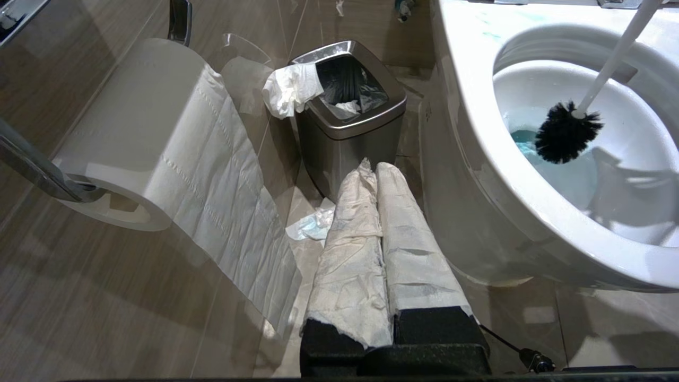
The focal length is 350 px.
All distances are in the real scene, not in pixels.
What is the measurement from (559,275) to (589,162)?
0.28 meters

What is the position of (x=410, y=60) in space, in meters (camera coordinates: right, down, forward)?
(0.222, -0.443, 1.092)

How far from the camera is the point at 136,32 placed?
27.6cm

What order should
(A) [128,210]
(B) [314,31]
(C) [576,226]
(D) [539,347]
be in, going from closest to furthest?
1. (A) [128,210]
2. (C) [576,226]
3. (D) [539,347]
4. (B) [314,31]

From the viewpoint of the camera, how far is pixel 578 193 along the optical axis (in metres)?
0.56

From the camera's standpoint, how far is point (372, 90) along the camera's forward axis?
0.70 metres

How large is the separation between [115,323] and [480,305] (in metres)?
0.67

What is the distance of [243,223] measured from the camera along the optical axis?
30.7 cm

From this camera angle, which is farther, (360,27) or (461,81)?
(360,27)

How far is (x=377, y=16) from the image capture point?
0.99 metres

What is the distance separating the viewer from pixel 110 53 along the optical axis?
0.836ft

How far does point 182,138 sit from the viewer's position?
207 millimetres

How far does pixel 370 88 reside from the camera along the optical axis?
70.7 cm

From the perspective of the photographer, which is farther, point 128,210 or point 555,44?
point 555,44

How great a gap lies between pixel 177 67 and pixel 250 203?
138 millimetres

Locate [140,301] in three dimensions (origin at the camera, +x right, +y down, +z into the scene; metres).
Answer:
(-0.189, 0.096, 0.327)

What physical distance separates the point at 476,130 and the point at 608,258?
0.651 feet
